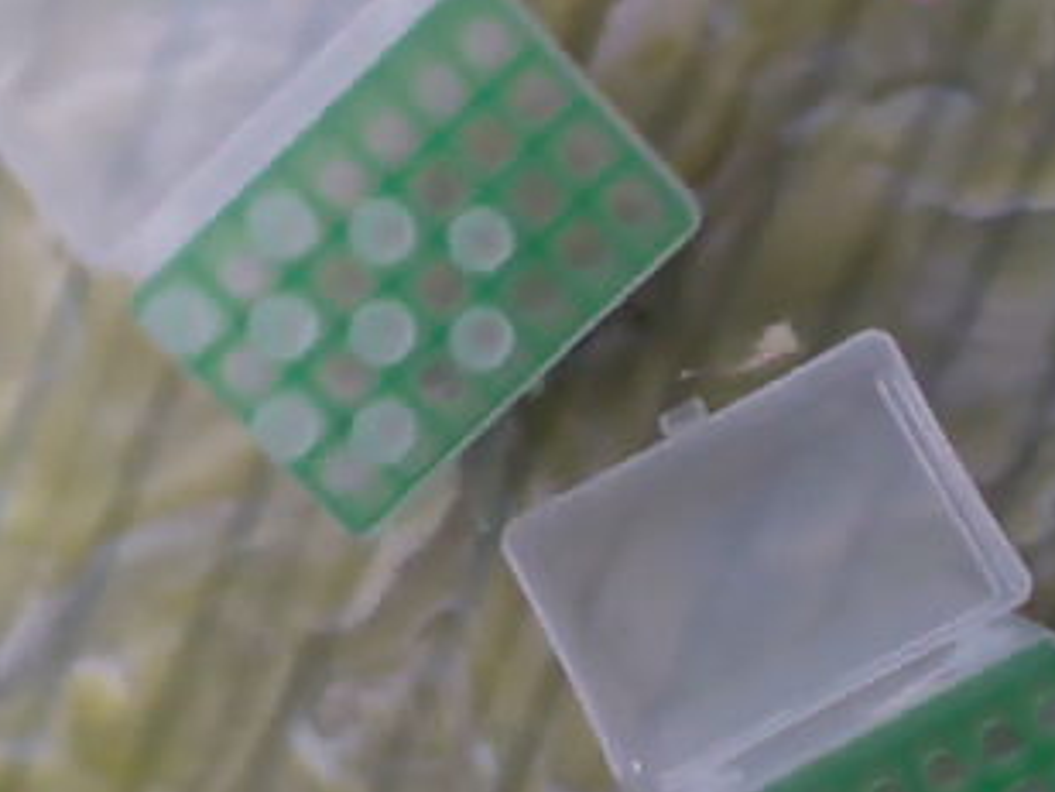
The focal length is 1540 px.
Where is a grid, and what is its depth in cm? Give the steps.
Location: (467, 214)
Edge pixels: (246, 427), (593, 90)
Span in pixels = √((593 - 246)² + (427 - 90)²) = 484 px
True span ≈ 12.0 cm
Depth = focal length × true span / span in pixels = 1540 × 12.0 / 484 = 38.2 cm
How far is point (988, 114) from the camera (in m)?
0.522
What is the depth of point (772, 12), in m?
0.515
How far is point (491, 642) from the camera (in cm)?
53.8
